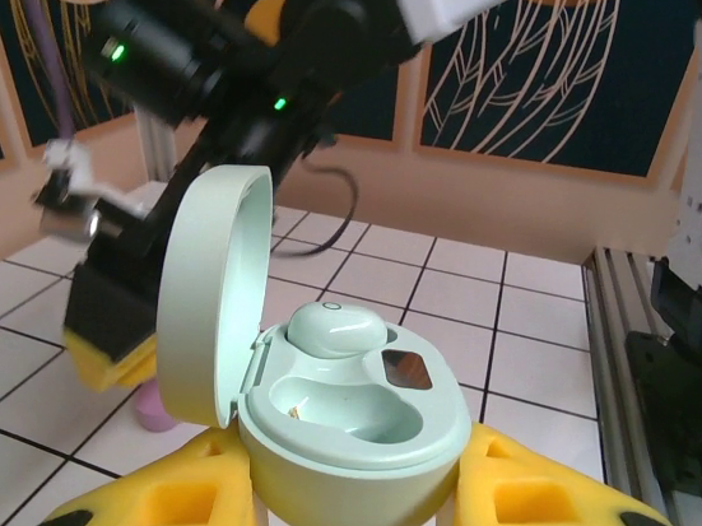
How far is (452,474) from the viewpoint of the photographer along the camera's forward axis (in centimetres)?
7.4

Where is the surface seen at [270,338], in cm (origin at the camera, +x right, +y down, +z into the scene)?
(-1.6, 1.5, 10.3)

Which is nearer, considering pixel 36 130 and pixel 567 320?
pixel 567 320

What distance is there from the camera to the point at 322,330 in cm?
10.0

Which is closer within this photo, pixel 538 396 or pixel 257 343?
pixel 257 343

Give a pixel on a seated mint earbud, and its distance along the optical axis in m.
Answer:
[334, 329], 0.100 m

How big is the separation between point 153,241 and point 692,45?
652mm

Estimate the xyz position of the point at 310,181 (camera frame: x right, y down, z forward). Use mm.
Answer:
(-67, -134, 830)

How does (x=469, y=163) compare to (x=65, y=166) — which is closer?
(x=65, y=166)

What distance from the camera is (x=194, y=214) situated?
6.7 cm

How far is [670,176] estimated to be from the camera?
2.189ft

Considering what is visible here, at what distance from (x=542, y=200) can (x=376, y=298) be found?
311 mm

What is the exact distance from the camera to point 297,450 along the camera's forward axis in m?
0.071

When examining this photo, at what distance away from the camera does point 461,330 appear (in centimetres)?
55.0

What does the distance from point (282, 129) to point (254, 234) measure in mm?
193

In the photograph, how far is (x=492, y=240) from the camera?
0.780 metres

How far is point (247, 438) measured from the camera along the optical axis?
0.075 metres
